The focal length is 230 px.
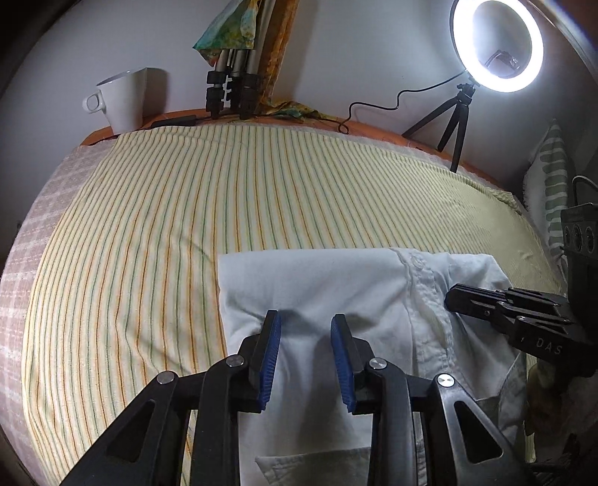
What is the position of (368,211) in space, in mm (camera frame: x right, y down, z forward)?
(67, -43, 214)

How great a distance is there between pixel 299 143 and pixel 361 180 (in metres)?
0.092

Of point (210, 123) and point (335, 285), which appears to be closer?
point (335, 285)

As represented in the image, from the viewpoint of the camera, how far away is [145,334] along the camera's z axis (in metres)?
0.107

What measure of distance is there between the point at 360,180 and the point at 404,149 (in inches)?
7.62

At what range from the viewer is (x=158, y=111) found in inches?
10.99

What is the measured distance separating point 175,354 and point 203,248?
0.246ft

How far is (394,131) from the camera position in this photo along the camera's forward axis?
1.349ft

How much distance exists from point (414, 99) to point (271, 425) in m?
0.533

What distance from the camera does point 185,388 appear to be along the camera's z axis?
0.210ft

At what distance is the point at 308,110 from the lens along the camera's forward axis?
320mm

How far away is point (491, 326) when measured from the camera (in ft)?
0.441

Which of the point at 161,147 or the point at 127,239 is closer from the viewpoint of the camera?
the point at 127,239

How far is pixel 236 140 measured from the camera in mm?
241

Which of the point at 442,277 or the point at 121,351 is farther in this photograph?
the point at 442,277

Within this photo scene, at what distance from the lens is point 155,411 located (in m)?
0.047

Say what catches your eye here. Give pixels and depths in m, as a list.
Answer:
- striped bedsheet [224,194]: 0.183 m

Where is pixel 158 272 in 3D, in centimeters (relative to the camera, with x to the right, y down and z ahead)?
(-9.5, 1.1, 13.2)
